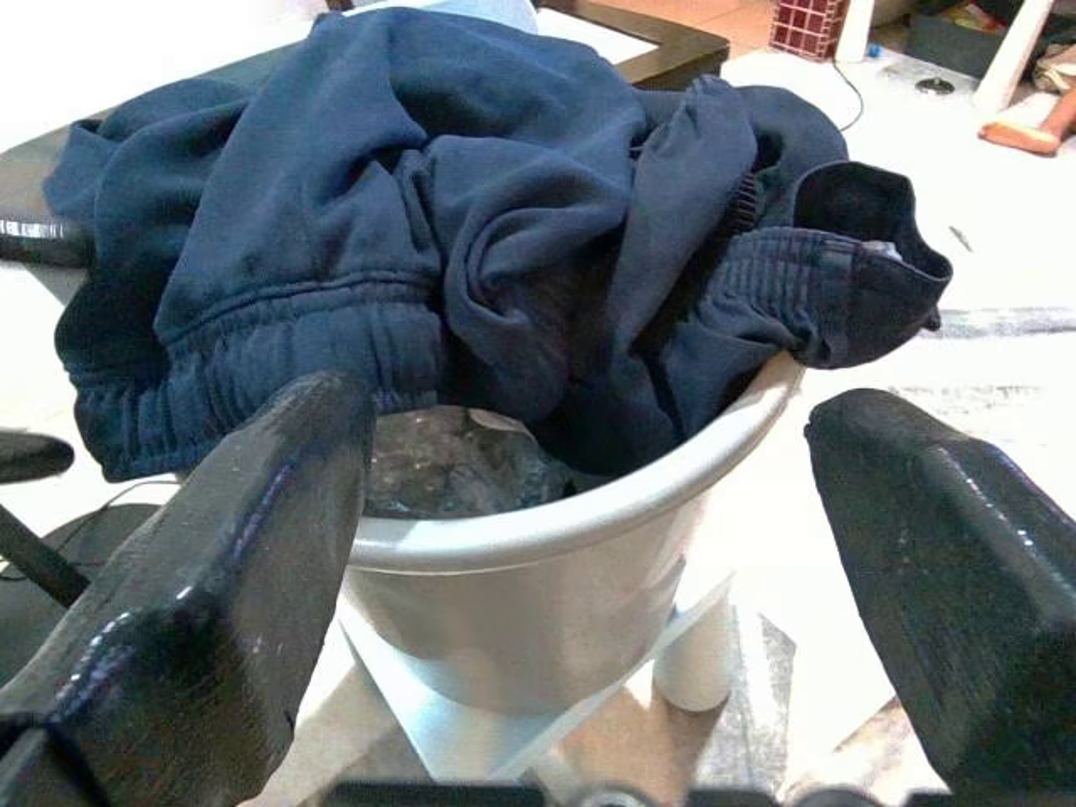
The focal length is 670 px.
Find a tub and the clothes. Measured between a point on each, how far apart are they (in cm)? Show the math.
Tub: pixel (555, 557), depth ≈ 22.9 cm
Clothes: pixel (490, 221), depth ≈ 22.5 cm
Gap across the image ≈ 11.6 cm
Depth gap = 22.9 - 22.5 = 0.4 cm
Distance = √(gap across the image² + depth gap²) = √(11.6² + 0.4²) = 11.6 cm
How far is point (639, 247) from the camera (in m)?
0.257
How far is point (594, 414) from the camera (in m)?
0.264
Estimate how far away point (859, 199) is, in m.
0.276
